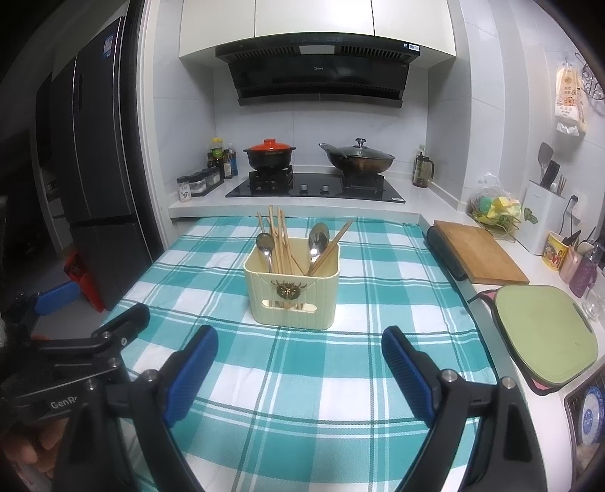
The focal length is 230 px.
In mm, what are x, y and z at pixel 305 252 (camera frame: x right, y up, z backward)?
(13, 19, -474)

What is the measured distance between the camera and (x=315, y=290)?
1.208 ft

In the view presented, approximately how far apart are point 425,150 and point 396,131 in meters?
0.203

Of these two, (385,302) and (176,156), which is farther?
(176,156)

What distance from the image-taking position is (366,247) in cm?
66.7

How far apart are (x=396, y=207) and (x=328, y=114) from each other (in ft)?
2.332

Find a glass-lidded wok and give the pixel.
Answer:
[357,157]

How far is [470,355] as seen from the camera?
330 millimetres

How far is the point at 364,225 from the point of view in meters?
0.784

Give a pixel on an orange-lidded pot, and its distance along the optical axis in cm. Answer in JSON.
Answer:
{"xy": [269, 153], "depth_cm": 94.6}

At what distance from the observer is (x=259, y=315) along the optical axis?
0.428 meters

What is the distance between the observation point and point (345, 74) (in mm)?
836

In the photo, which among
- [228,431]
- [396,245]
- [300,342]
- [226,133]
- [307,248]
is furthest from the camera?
[226,133]

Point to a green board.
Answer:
(545, 333)

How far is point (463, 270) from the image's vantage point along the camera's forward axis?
452 millimetres

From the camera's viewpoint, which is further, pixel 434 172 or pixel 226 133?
pixel 226 133

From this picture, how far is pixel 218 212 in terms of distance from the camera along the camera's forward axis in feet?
2.855

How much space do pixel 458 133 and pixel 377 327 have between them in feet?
3.044

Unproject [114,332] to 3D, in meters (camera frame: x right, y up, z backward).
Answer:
(-0.106, -0.041, -0.098)

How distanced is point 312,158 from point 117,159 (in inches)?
41.20
